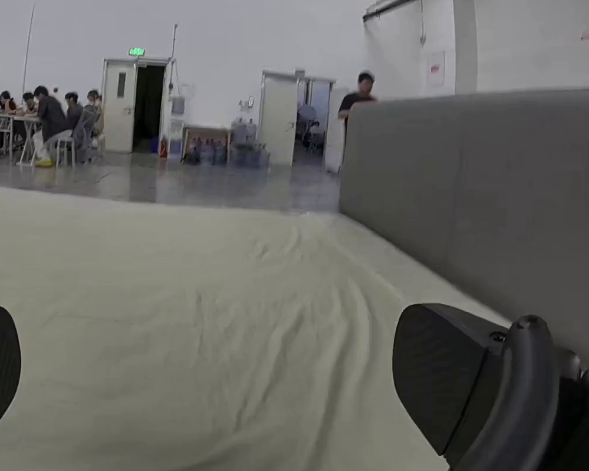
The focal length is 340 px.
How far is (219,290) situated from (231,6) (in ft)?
24.702

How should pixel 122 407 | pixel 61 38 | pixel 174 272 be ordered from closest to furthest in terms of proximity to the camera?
pixel 122 407 → pixel 174 272 → pixel 61 38

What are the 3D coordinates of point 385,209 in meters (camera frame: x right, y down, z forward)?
(0.329, -0.081, 1.198)

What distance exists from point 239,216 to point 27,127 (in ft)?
15.273

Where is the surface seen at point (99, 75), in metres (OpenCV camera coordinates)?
(-4.111, -3.345, 5.723)

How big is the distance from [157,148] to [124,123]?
3.170 ft

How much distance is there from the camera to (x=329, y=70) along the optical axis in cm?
735.7

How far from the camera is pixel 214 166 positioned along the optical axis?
6.464m

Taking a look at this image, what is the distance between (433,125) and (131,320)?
0.913 m

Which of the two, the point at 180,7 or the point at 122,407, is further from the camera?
the point at 180,7

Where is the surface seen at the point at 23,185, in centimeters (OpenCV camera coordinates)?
(-298.6, -40.8, 287.5)

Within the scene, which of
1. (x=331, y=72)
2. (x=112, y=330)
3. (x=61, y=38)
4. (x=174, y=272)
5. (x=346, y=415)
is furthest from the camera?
(x=331, y=72)

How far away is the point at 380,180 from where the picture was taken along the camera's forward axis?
4.003 ft

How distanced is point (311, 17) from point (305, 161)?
357.2 cm

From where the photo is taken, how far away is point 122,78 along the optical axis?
19.497 ft

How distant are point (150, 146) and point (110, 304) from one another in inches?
289.58

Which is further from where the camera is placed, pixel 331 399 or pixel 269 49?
pixel 269 49

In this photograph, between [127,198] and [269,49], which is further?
[269,49]

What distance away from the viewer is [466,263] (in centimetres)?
82.8

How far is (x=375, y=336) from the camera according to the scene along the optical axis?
63.7 cm

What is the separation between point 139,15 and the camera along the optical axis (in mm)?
5533

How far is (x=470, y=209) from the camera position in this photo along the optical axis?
808mm

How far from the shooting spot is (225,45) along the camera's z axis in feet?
20.994
